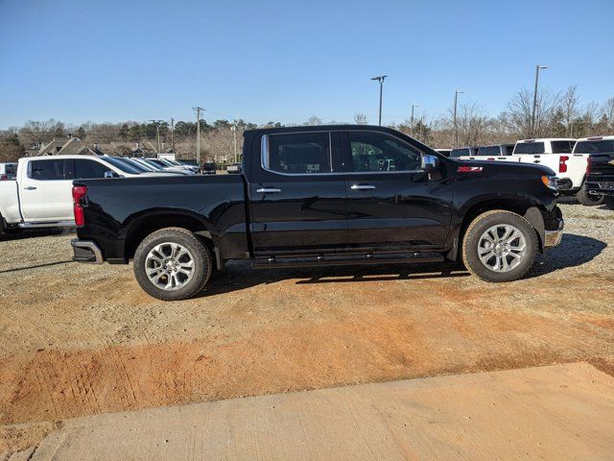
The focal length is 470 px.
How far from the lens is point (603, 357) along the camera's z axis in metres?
3.53

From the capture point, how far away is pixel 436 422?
2.83m

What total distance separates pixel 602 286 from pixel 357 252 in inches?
107

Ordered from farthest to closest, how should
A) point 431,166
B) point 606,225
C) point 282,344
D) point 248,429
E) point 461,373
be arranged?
point 606,225, point 431,166, point 282,344, point 461,373, point 248,429

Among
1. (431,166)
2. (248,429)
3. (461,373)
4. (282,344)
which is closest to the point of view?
(248,429)

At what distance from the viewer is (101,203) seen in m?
5.21

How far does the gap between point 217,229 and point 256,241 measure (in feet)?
1.50

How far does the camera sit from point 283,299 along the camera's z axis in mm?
5195

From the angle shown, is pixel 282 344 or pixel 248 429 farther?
pixel 282 344

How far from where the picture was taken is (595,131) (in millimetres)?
35531

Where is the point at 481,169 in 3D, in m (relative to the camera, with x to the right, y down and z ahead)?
(2.03, -0.71, 5.45)

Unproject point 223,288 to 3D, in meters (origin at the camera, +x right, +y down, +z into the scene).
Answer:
(-1.03, 0.71, 5.74)

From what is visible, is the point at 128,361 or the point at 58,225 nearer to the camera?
the point at 128,361

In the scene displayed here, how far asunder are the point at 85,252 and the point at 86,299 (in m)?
0.58

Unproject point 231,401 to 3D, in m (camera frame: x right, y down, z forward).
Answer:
(-0.51, 1.15, 3.15)

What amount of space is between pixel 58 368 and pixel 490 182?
4.72 meters

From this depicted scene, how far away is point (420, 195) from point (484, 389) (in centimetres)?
261

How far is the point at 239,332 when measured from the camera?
4312 millimetres

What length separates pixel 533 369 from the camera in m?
3.40

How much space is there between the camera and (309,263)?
5.24 m

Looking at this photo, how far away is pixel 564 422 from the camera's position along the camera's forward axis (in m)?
2.78

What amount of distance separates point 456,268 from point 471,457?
390 centimetres

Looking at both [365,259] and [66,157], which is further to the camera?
[66,157]
